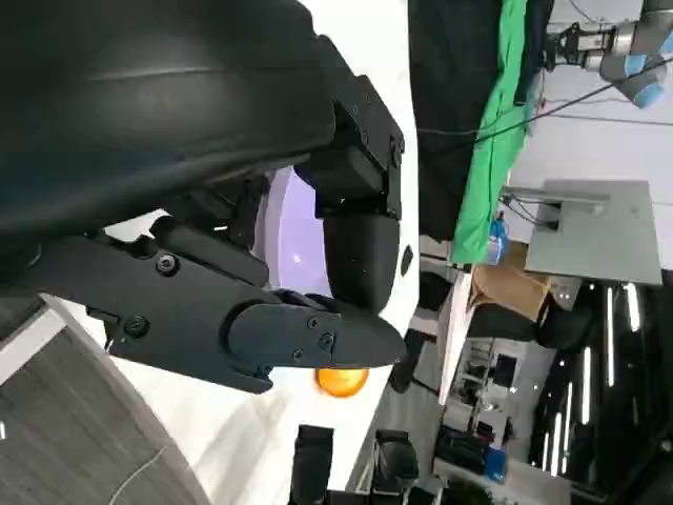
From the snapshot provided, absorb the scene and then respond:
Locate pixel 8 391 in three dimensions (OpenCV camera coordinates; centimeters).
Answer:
(-65.1, 27.0, 80.0)

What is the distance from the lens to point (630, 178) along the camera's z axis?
1991 millimetres

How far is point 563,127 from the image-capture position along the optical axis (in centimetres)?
201.5

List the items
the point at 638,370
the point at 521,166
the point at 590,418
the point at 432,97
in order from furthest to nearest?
the point at 590,418, the point at 638,370, the point at 521,166, the point at 432,97

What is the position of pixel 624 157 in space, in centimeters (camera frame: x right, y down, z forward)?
(134.8, -46.5, 195.7)

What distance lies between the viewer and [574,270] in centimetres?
121.0

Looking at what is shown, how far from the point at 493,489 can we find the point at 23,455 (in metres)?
5.605

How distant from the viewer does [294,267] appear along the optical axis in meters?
0.371

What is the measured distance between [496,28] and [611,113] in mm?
1582

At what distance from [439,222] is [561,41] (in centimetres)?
61.5

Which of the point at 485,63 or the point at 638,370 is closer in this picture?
the point at 485,63

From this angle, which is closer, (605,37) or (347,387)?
(347,387)

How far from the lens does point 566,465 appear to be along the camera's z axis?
16.341 feet

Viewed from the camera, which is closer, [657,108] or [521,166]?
[657,108]

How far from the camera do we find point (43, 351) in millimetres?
849

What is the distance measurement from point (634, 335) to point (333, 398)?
5093 mm

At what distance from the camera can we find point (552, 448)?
5067mm

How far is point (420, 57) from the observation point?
72.9 centimetres

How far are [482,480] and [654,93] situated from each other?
5334 millimetres

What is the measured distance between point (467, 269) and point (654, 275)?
21.59 inches

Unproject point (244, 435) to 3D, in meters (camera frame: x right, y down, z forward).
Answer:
(-0.079, 0.148, 0.336)

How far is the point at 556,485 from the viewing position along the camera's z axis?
4.952 metres

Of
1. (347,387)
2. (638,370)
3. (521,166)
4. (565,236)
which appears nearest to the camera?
(347,387)
